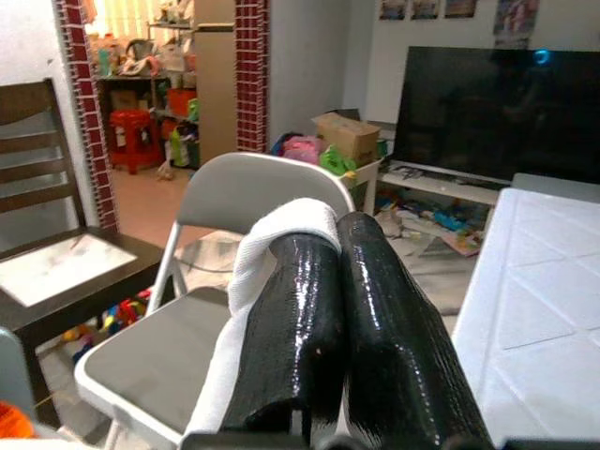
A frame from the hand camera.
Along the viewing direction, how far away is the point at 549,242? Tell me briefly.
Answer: The depth of the point at 549,242 is 51.6 centimeters.
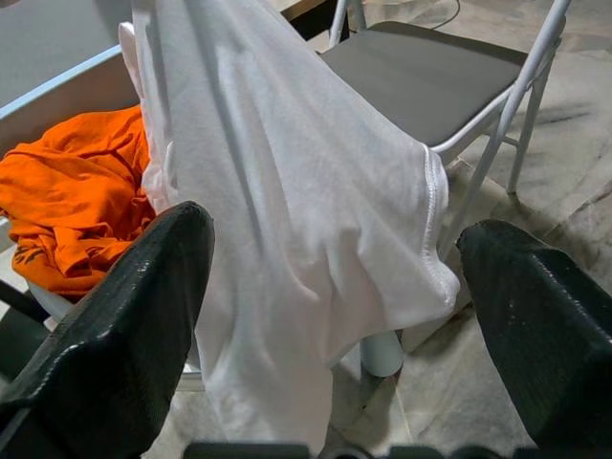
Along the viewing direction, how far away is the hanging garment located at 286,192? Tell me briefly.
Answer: The depth of the hanging garment located at 286,192 is 26.8 centimeters.
